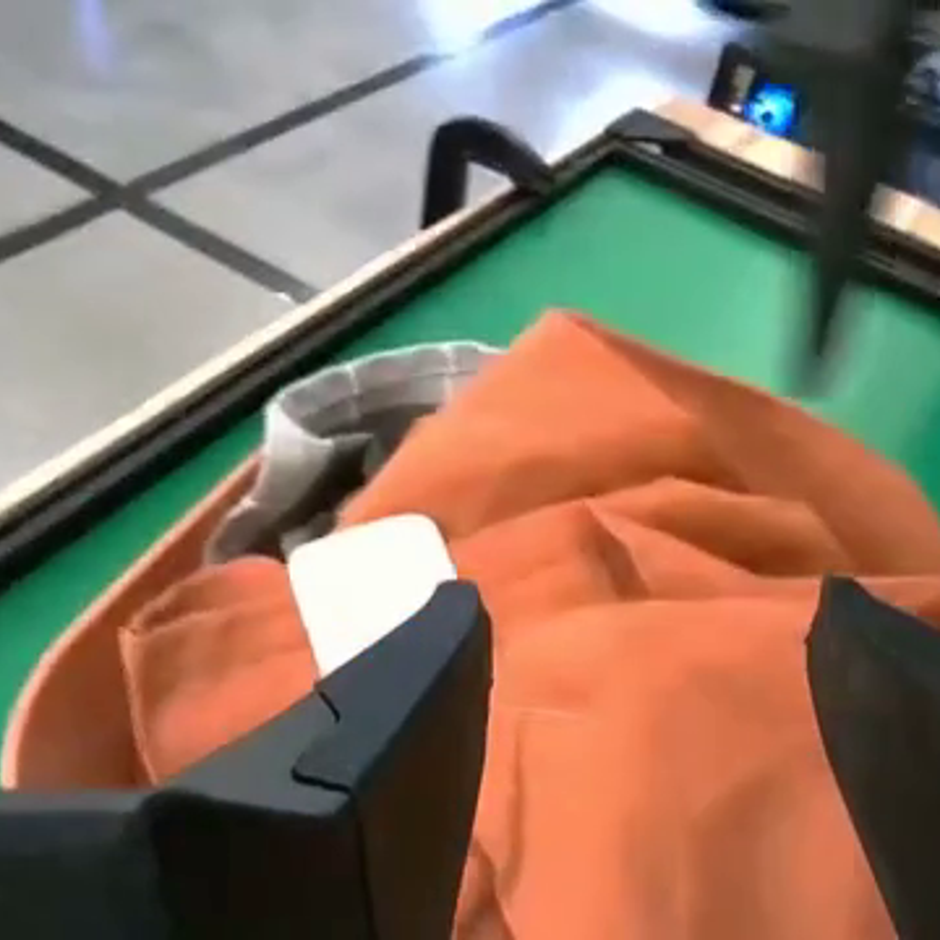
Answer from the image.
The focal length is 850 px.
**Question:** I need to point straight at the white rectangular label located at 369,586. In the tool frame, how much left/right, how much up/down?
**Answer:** left by 0.060 metres / down by 0.041 metres

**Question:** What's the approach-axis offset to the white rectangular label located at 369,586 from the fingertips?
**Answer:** approximately 0.091 metres

